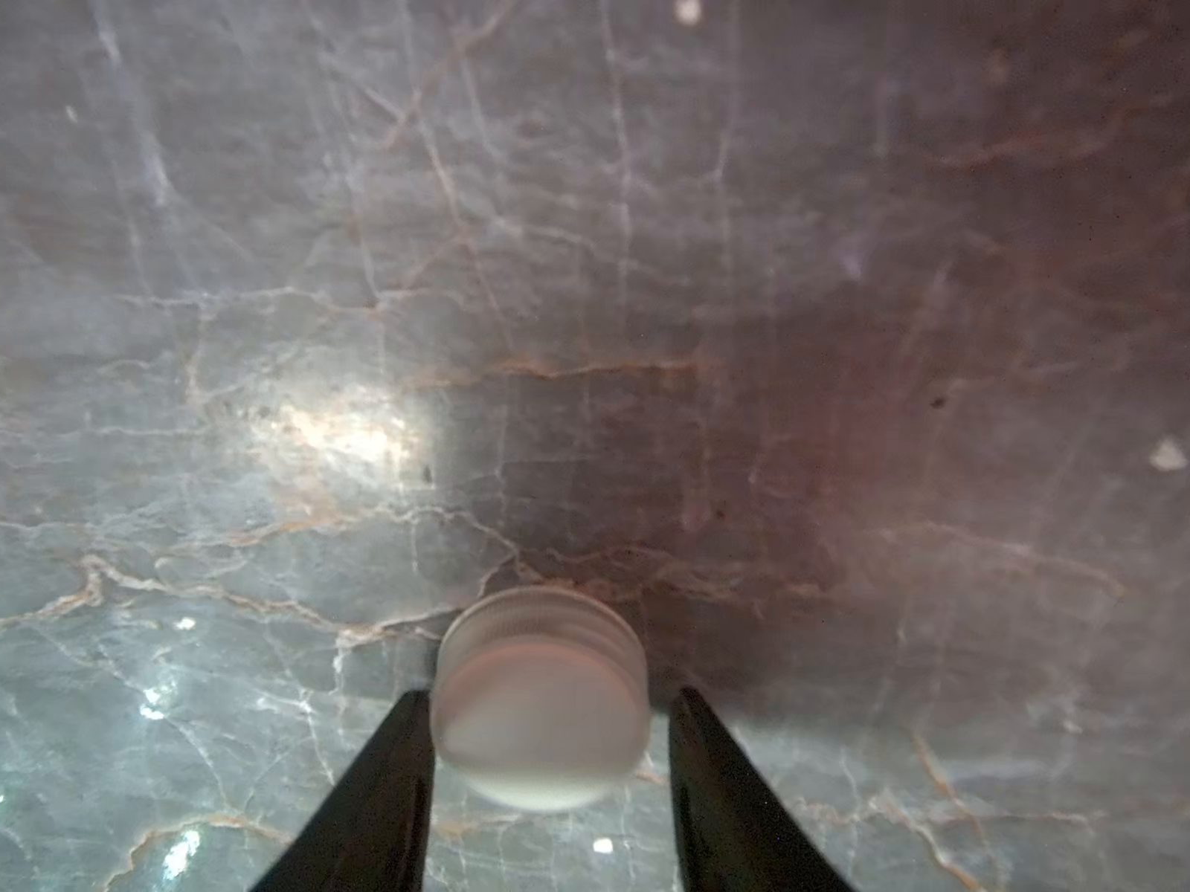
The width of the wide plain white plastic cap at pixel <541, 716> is 0.037 m.
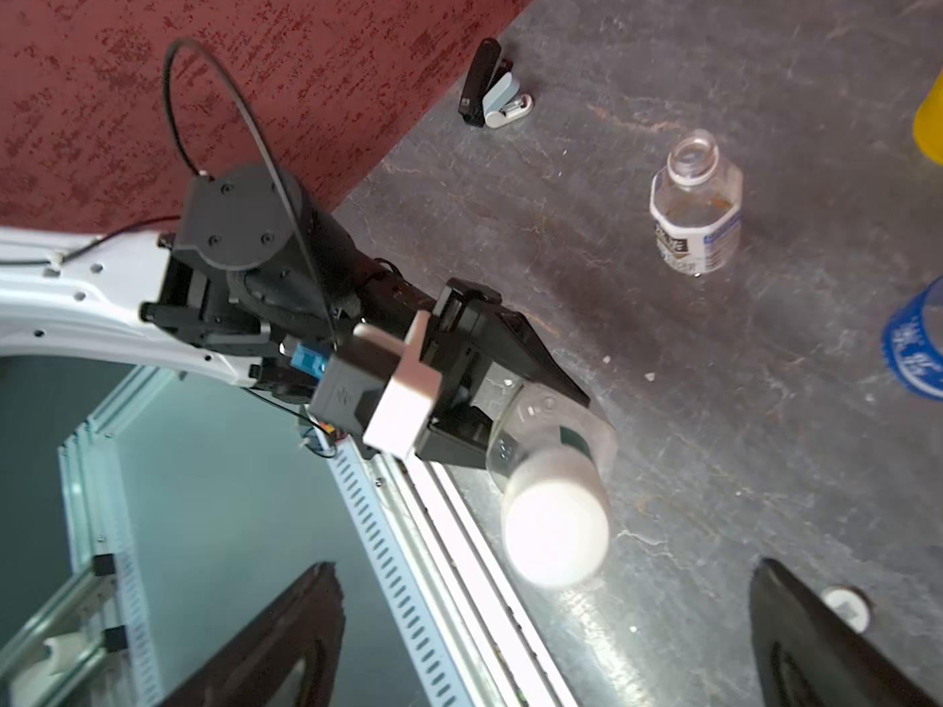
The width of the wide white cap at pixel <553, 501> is 0.037 m.
